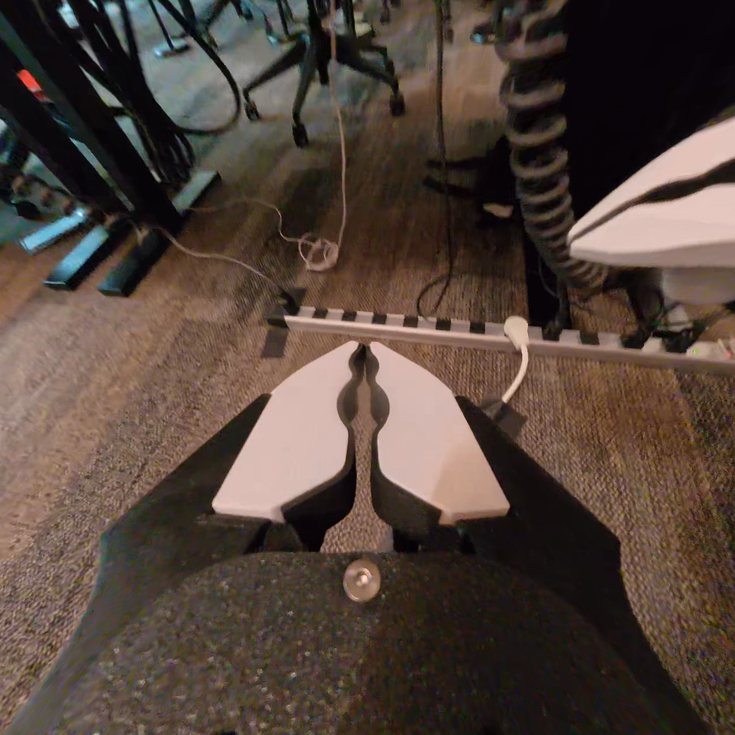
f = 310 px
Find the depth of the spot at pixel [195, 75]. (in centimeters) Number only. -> 174.8
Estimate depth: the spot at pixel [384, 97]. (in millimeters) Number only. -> 1286
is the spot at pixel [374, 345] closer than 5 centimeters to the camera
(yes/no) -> no
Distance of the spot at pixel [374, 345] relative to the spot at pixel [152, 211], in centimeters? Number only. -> 103.9
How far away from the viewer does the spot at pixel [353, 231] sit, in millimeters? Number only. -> 842
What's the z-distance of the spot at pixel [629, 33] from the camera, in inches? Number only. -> 16.7
